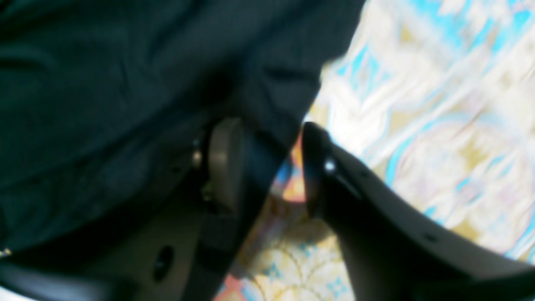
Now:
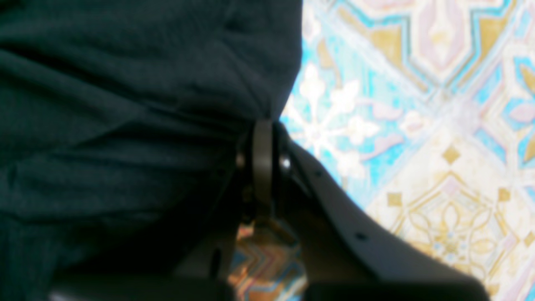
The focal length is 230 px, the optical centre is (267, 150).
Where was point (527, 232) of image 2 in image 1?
out of view
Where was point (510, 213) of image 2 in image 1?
out of view
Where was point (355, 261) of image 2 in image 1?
on the gripper
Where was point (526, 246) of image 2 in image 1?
out of view
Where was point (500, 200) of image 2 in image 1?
out of view
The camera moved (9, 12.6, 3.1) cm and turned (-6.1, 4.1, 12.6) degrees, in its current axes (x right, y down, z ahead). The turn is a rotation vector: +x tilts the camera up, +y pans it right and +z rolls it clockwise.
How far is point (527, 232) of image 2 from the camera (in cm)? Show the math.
In image 1: out of view, so can't triangulate
Depth: about 11.2 cm
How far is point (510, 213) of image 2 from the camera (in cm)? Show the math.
In image 1: out of view, so can't triangulate
Depth: about 11.2 cm
